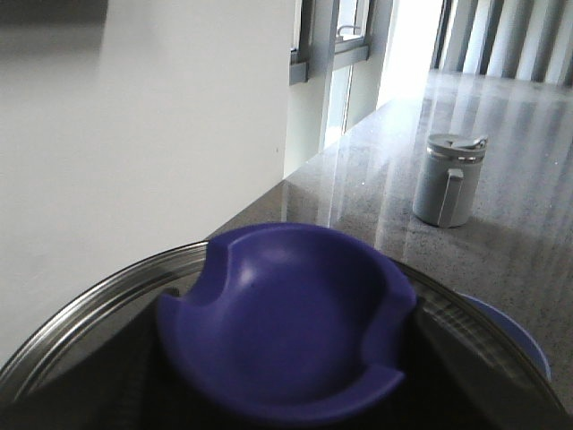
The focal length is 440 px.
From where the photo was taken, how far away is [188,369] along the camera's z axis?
84mm

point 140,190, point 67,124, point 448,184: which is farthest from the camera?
point 448,184

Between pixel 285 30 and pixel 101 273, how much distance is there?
1.464ft

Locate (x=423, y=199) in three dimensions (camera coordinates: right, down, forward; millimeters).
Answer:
(210, 4, 680)

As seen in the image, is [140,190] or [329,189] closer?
[140,190]

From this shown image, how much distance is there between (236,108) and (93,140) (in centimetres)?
24.3

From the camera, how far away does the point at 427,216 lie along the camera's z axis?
2.229ft

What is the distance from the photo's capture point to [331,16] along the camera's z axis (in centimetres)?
149.7

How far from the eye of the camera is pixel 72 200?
378mm

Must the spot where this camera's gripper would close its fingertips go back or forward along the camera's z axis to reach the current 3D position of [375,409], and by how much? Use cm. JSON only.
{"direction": "back", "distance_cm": 3.2}

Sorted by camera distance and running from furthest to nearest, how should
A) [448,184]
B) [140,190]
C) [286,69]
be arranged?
[286,69] > [448,184] > [140,190]

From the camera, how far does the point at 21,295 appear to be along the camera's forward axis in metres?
0.353

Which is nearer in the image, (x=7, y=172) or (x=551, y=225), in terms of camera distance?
(x=7, y=172)

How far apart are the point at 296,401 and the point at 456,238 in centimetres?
60.8

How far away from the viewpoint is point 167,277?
0.550ft

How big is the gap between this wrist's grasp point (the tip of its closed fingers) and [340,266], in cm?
2.1

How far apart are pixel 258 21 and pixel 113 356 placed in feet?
1.886

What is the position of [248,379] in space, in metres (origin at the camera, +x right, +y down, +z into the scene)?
(-0.008, 0.038, 0.092)

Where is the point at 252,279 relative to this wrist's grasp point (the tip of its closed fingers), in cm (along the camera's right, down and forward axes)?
(-0.9, -1.2, -0.2)

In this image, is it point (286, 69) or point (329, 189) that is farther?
point (329, 189)

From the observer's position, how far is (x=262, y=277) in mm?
115

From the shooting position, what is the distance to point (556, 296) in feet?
1.762

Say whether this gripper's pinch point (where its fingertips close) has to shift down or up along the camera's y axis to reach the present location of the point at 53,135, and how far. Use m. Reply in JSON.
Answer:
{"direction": "up", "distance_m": 0.081}

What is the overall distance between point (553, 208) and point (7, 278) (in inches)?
31.30

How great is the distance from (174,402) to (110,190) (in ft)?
1.184

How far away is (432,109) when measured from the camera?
4.517 ft

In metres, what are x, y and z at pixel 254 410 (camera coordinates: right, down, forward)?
(-0.006, 0.037, 0.078)
